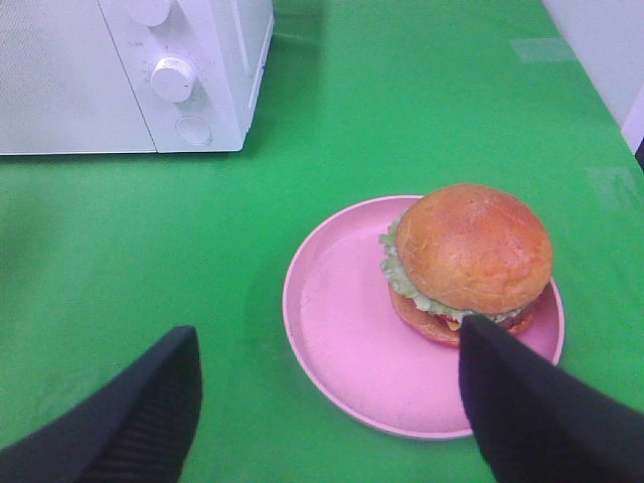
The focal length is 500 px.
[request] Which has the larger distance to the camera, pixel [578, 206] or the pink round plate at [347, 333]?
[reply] pixel [578, 206]
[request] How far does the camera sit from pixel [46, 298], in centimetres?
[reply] 43.9 centimetres
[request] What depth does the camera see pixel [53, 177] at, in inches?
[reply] 21.3 inches
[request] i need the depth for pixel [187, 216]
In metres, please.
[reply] 0.494 metres
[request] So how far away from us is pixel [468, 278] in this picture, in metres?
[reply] 0.330 metres
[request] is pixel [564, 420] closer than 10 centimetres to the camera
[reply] yes
